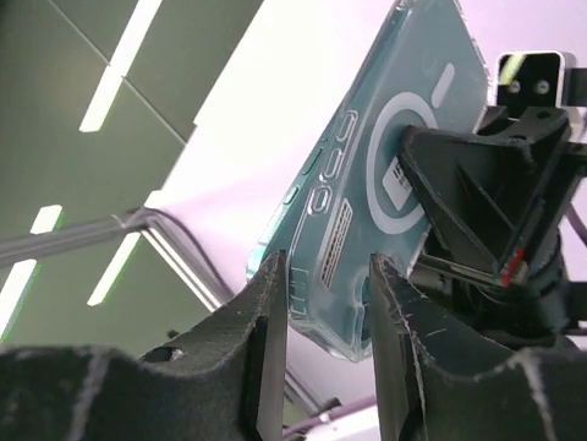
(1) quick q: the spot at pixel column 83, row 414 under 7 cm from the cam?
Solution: yes
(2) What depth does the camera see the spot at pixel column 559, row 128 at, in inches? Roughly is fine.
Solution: 9 in
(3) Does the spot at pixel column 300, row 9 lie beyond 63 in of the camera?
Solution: no
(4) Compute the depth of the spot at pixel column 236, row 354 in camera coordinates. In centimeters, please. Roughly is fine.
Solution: 7 cm
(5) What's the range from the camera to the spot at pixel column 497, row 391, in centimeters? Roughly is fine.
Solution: 4 cm
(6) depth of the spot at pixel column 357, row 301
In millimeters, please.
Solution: 179 mm
